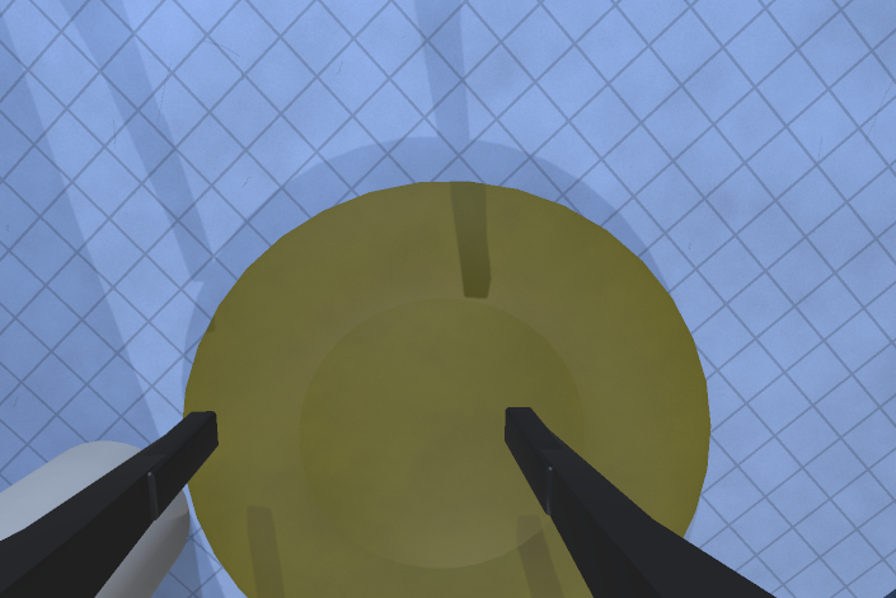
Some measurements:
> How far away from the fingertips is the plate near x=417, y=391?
roughly 0.044 meters
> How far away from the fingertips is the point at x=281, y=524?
roughly 0.082 meters
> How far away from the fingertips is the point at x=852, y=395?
roughly 0.229 meters
